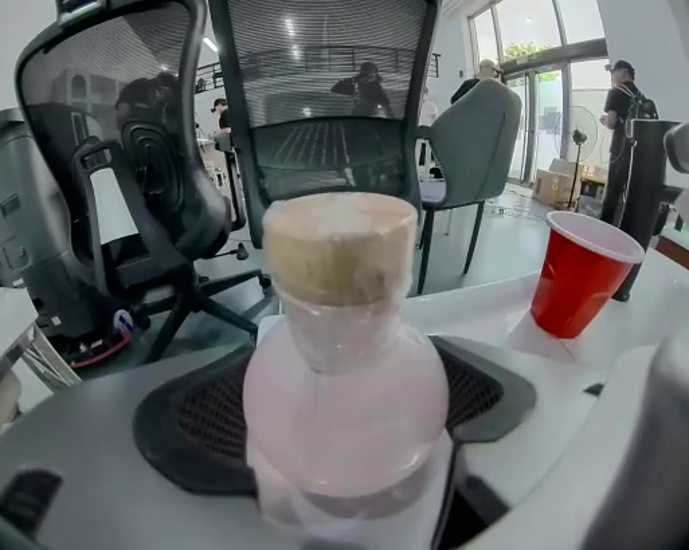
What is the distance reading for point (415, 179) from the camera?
18.91 inches

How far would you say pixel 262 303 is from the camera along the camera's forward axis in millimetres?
852

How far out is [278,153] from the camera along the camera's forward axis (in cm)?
40.0

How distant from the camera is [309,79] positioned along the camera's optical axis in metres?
0.293

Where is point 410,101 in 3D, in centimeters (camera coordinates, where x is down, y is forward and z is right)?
(-41.4, 37.1, 16.5)

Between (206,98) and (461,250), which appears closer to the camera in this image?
(461,250)

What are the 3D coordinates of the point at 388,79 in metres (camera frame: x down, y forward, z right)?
(-0.427, 0.321, 0.104)

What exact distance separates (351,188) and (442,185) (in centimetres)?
35.7

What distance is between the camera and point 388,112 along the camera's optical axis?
1.260 ft

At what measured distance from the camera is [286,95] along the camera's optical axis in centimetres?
31.1

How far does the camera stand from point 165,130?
284 millimetres

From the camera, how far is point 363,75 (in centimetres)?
30.4

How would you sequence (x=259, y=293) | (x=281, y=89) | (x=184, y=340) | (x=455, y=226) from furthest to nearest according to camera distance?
(x=455, y=226) > (x=259, y=293) > (x=184, y=340) > (x=281, y=89)

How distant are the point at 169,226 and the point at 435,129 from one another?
2.465 ft

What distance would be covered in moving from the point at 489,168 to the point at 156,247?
98.8 centimetres

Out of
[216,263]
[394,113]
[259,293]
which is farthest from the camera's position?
[216,263]

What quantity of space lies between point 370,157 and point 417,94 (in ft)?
0.659

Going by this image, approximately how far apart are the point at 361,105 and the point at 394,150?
142 mm

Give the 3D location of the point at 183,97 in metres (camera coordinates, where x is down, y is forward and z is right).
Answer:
(-0.361, 0.252, -0.341)

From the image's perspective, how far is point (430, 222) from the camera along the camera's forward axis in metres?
0.686

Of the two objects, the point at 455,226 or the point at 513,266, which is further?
the point at 455,226

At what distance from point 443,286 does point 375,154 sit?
0.711 metres

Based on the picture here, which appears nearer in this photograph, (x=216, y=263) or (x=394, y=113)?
(x=394, y=113)
